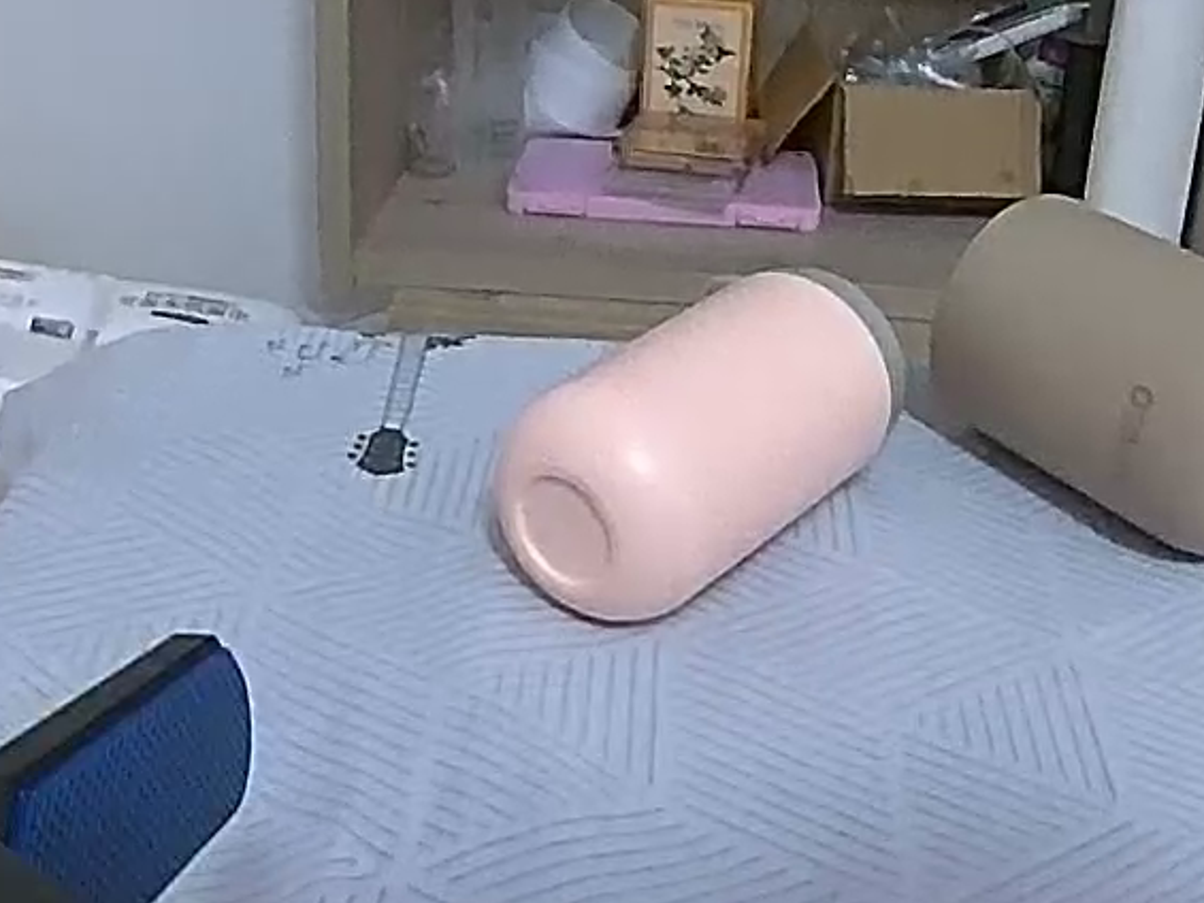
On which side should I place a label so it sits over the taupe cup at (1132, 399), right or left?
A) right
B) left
A
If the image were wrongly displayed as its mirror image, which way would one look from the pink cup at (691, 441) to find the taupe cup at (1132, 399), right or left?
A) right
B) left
B
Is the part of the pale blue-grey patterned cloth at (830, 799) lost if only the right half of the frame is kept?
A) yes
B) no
B
